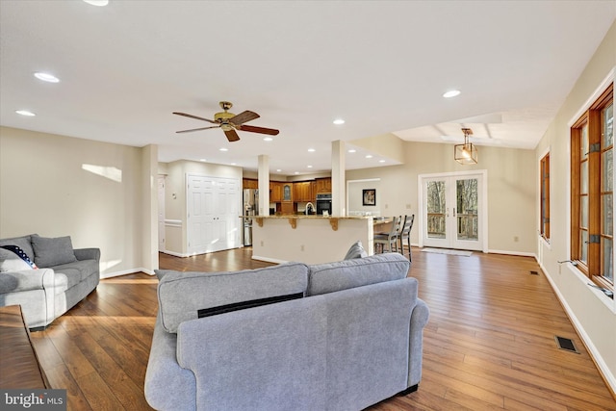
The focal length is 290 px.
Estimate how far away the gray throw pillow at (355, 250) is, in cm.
219.7
